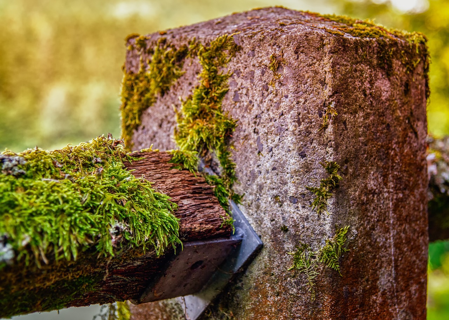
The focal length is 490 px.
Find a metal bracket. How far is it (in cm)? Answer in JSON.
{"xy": [191, 268], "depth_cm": 32.5}
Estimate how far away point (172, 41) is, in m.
0.390
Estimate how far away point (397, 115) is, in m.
0.357
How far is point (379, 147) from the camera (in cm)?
34.3
